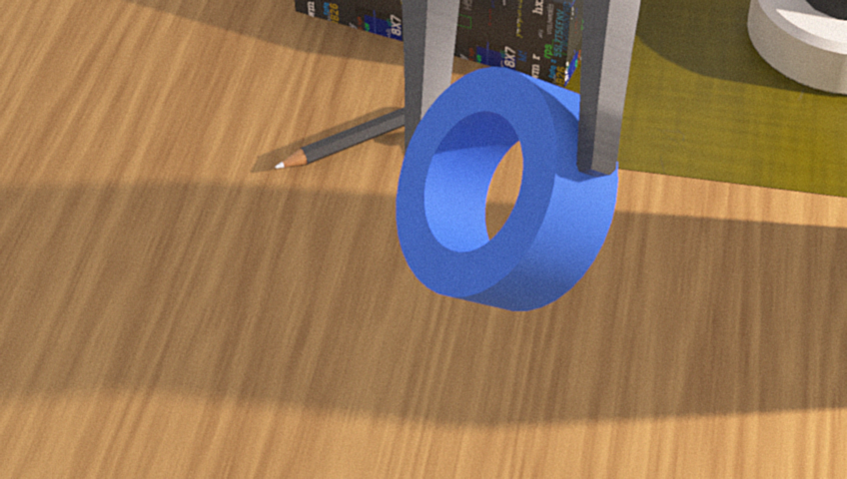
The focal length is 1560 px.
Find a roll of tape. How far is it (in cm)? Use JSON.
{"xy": [459, 179], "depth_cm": 36.4}
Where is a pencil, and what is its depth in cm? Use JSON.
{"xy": [346, 139], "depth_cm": 81.2}
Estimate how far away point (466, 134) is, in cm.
35.8
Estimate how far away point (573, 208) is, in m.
0.330
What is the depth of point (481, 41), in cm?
85.0
